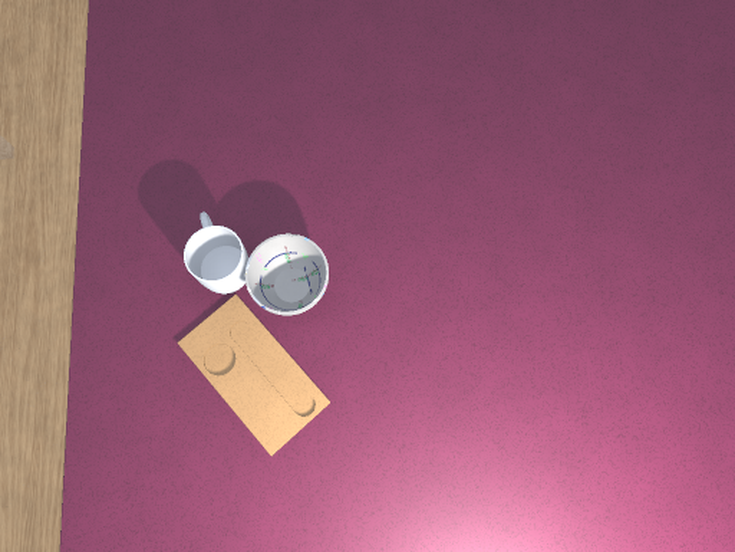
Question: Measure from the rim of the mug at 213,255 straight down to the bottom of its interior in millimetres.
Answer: 71 mm

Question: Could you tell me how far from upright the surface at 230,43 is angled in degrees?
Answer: 90°

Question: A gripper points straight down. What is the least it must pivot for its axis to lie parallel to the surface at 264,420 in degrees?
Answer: 90°

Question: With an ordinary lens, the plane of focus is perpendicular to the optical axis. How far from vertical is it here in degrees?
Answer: 74°

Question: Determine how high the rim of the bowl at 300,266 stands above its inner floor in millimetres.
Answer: 60 mm

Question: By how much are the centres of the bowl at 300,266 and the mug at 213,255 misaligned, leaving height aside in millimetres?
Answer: 104 mm

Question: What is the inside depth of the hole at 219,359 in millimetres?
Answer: 6 mm

